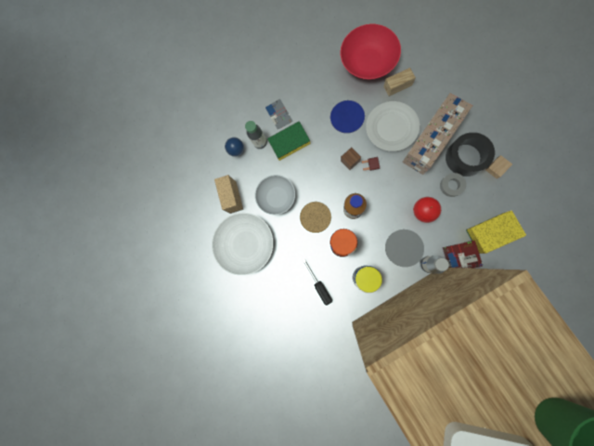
how much behind the block near column 350, row 158 is the spot at pixel column 87, row 6
21.9 centimetres

How far from the box near column 228, row 194 is the block near column 350, row 158?
35.3 centimetres

Does the spot at pixel column 510, row 217 lie beyond 50 centimetres of the camera? Write 1 for yes and 0 for no.
1

distance camera the spot at pixel column 273, row 158
94.5 centimetres

Looking at this photo, what's the depth of the spot at pixel column 244, row 232?
92.1 centimetres

Estimate the distance that separates the bottle near column 433, row 264 and the spot at pixel column 87, row 6.
140.5 centimetres

What depth would a depth sensor at the camera report for the bottle near column 433, row 264?
75.7 centimetres

If I drew a straight line from the spot at pixel column 273, row 158 to the spot at pixel column 580, row 160, how long would it be?
84.1 centimetres

